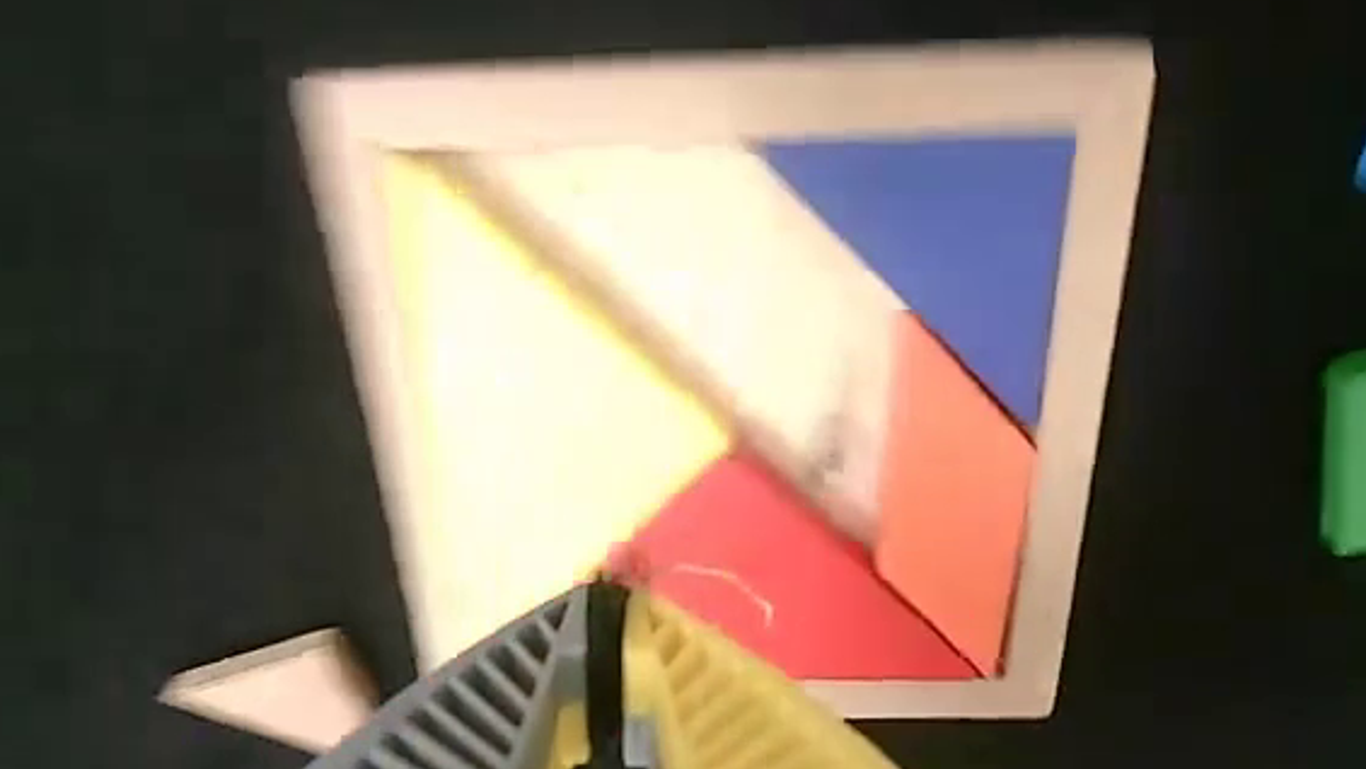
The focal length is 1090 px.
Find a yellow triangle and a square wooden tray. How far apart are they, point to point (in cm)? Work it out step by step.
Yellow triangle: pixel (518, 417), depth ≈ 19.4 cm
Square wooden tray: pixel (714, 90), depth ≈ 16.7 cm
Offset in the image plane ≈ 5.9 cm
Depth offset = 19.4 − 16.7 = 2.7 cm
Total distance = √(offset in the image plane² + depth offset²) = √(5.9² + 2.7²) = 6.5 cm
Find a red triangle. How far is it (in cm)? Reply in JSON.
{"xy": [765, 596], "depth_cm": 20.8}
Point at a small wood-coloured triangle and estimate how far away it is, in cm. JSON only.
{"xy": [279, 683], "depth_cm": 21.9}
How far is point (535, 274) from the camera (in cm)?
18.1
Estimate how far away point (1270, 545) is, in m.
0.203
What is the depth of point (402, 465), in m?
0.198
